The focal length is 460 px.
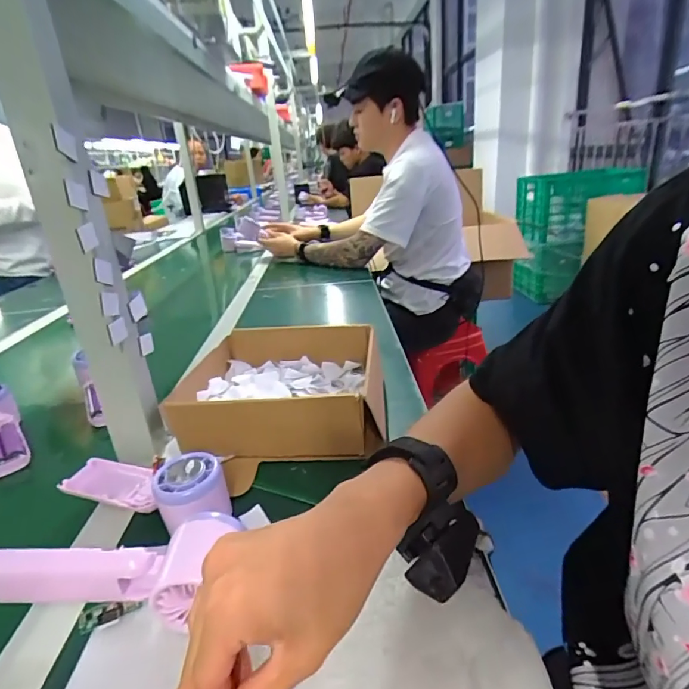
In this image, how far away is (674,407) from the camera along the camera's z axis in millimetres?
215

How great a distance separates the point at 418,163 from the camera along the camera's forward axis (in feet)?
4.01

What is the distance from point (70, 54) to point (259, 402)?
40.42 inches

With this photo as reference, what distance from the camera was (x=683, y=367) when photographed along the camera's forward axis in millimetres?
213

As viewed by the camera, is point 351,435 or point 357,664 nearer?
point 357,664

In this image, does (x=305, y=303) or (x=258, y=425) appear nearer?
(x=258, y=425)

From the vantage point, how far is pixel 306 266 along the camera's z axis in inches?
53.16

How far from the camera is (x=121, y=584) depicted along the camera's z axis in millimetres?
294

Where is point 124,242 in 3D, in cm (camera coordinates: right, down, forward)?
(-21.0, -9.8, 43.5)

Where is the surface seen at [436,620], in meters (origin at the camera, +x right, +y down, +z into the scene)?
(0.059, 0.176, 0.291)

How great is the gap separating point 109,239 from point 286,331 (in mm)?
267

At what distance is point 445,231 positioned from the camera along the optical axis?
1.35 meters

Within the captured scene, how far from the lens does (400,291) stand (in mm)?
1421

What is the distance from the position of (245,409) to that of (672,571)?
0.35 metres

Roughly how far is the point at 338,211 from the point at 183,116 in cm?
98.0

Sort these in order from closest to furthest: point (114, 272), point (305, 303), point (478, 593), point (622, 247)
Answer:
point (622, 247) → point (478, 593) → point (114, 272) → point (305, 303)

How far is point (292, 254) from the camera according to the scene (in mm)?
1393

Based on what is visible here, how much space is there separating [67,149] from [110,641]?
362 mm

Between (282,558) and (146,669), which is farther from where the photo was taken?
(146,669)

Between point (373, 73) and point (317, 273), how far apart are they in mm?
566

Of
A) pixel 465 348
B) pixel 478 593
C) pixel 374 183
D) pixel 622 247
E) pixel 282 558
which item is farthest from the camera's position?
pixel 374 183

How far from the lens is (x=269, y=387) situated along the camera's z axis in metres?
0.58

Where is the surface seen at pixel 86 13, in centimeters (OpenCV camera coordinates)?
(-47.7, -61.3, 84.4)
